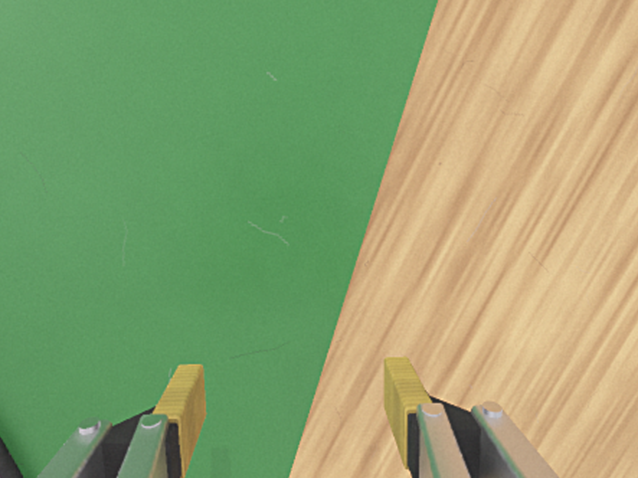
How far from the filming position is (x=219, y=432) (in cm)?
18.5

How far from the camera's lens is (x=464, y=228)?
0.17 meters

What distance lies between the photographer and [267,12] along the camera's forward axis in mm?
143

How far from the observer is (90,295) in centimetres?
16.4

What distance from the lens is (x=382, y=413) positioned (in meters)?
0.19

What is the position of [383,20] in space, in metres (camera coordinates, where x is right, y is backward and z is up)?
(0.024, -0.147, 0.082)

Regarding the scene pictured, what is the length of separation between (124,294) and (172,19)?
0.357 feet

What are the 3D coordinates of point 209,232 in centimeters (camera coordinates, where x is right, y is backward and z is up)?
(-4.4, -16.2, 0.3)

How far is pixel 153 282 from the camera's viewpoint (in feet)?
0.54

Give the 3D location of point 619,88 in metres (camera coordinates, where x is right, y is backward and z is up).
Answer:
(0.121, -0.162, 0.061)

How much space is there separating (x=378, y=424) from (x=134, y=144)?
160 millimetres

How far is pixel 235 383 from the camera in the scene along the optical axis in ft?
0.59

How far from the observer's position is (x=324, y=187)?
0.528ft

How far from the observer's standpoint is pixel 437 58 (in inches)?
6.03
